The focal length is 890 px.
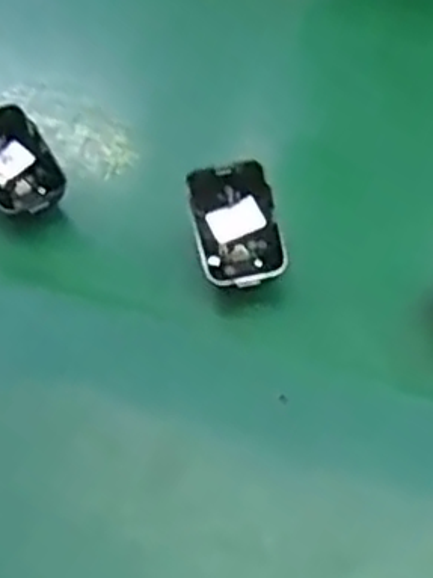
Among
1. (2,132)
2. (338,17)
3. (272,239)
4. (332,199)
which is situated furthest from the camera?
(332,199)

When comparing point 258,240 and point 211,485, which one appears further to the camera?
point 258,240

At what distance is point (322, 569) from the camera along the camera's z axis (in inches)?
14.28

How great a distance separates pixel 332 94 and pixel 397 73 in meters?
0.058

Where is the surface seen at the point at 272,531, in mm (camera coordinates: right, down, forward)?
(24, 102, 376)

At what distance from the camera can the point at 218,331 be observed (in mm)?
455

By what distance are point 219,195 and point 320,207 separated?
0.355m

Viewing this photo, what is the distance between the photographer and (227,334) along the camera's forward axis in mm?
452

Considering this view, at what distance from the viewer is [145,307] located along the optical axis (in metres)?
0.472

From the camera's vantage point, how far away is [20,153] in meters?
0.528

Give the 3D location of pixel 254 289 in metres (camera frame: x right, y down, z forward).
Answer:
(0.020, 0.000, 0.467)

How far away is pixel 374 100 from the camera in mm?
772

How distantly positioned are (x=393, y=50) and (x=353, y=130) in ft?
0.252

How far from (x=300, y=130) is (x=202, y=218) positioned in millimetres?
351

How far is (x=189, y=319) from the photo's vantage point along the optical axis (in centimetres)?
46.3

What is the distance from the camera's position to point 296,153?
0.802m

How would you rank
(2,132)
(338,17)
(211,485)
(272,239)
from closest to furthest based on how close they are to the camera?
(211,485) < (272,239) < (2,132) < (338,17)

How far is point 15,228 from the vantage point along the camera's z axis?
51.6 centimetres

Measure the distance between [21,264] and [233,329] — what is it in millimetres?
131

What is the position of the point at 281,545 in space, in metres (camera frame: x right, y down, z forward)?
(0.027, 0.107, 0.372)

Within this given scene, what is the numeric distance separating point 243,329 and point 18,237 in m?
0.150

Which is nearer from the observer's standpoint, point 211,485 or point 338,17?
point 211,485

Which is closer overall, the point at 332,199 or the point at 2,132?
the point at 2,132
